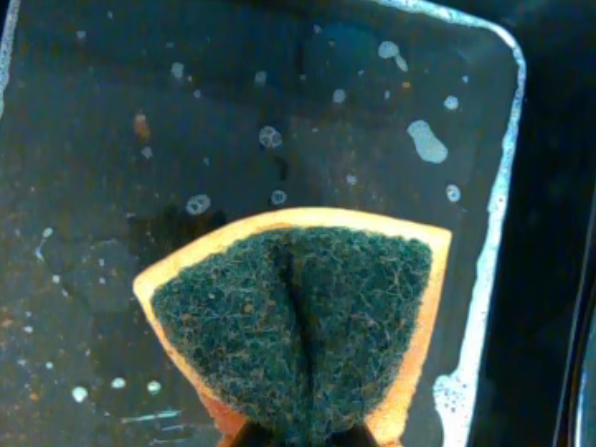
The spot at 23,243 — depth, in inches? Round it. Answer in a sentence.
The depth is 6 inches.
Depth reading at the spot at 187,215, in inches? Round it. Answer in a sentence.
It's roughly 7 inches from the lens.
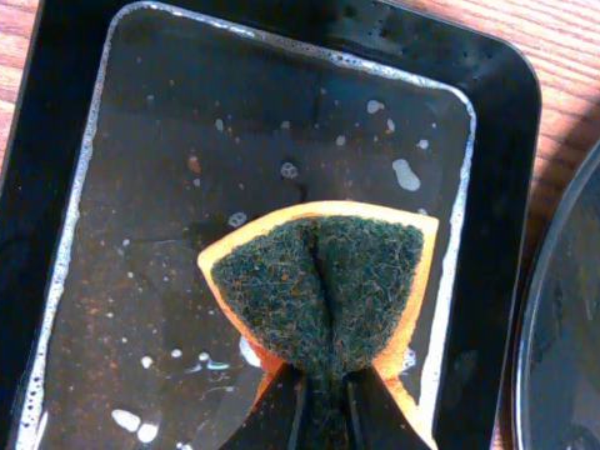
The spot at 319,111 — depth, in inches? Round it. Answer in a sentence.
The depth is 7 inches.
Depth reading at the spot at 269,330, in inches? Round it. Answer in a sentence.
It's roughly 3 inches from the lens.
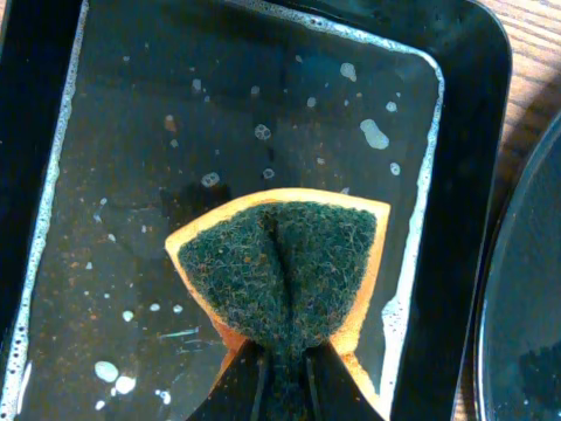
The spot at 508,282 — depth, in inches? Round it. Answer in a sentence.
The depth is 8 inches.
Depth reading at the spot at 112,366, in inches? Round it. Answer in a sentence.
It's roughly 6 inches from the lens.
